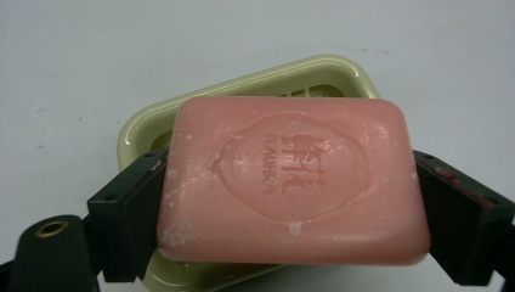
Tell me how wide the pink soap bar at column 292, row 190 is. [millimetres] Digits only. 45
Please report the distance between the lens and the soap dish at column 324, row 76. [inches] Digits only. 5.2
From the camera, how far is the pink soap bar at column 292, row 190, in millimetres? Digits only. 67
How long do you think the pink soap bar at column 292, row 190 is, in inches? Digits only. 2.7
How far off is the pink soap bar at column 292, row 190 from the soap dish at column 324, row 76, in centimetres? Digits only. 8.5
